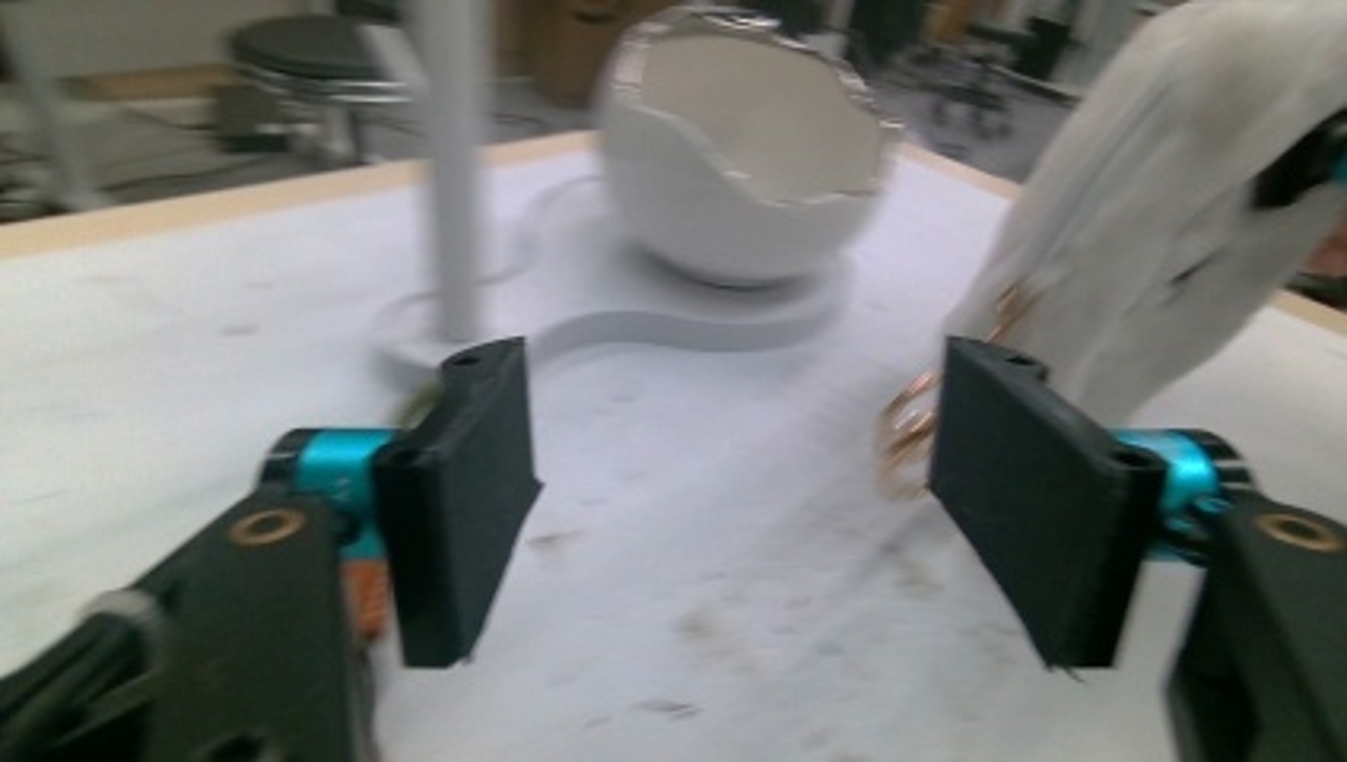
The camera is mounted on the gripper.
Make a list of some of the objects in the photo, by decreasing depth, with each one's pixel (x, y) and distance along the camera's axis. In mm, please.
1. black office chair: [986, 49]; 3541 mm
2. black stool: [325, 65]; 935 mm
3. white bowl: [738, 153]; 353 mm
4. white stand: [582, 293]; 303 mm

